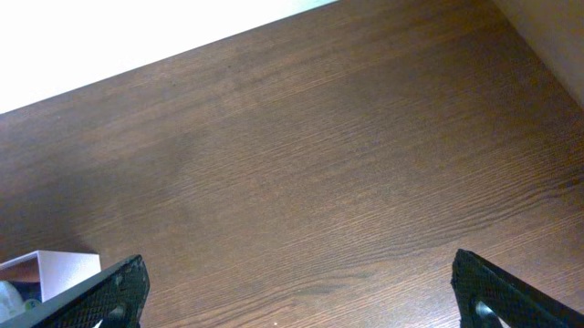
Does aligning the hand with the container seen at (55, 269) involve moving right? Return a boolean.
False
What is the depth gap between the gripper fingertips and the container seen at (55, 269), along the approach direction only in mm? Just the number.
161
